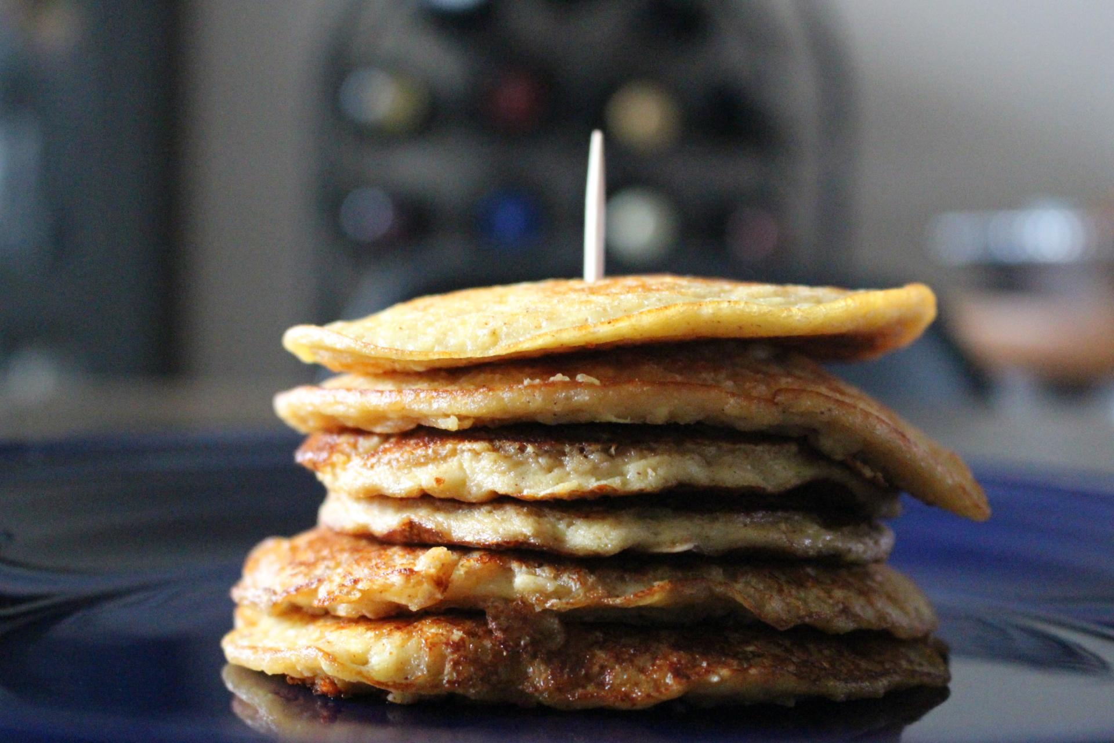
(1) I need to know which of the wooden toothpick and the pancake seen at [578, 662] is farther from the camera.
Solution: the wooden toothpick
(2) Are the camera and the top pancake seen at [612, 323] more than 40cm apart? (Y/N)
Solution: N
(3) Tell me the distance between the camera and the stack of pancakes.
Solution: 20.6cm
(4) Need depth of the spot at pixel [859, 487] from the camera.
Solution: 21.7cm
(5) Find the distance between the stack of pancakes seen at [601, 499] and the wooden toothpick seen at [595, 209].
Solution: 5.3cm
(6) Checking: how far is the spot at pixel [755, 602] from my camera right now?
Solution: 20.2cm
(7) How far back from the lens is the spot at pixel [650, 479]?
Solution: 20.1cm
